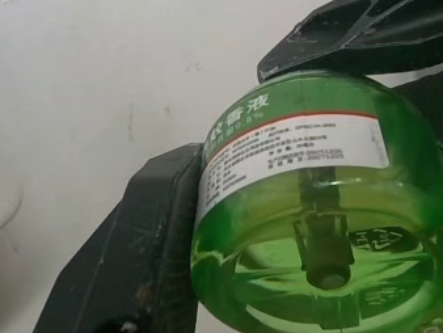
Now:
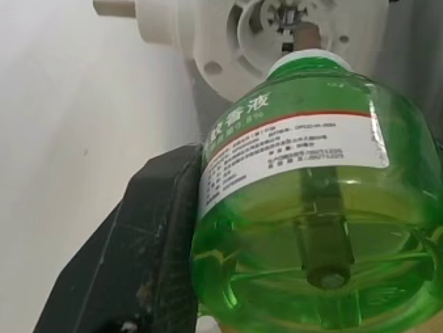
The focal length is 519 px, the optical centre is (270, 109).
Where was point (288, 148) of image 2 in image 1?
moved
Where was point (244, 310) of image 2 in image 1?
on the gripper
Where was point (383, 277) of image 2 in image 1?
on the gripper
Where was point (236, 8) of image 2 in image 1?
moved
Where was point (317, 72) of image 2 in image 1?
on the gripper
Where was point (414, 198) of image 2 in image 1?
on the gripper
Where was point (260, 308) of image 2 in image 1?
on the gripper
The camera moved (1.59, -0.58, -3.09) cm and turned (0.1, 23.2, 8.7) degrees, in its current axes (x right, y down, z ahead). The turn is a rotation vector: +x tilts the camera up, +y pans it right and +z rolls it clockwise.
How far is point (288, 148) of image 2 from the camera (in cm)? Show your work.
In image 1: it moved, so can't triangulate
Depth by eye: about 7.3 cm
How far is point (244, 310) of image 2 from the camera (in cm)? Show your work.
In image 1: it moves with the camera, so can't triangulate
Depth by eye: about 7.9 cm
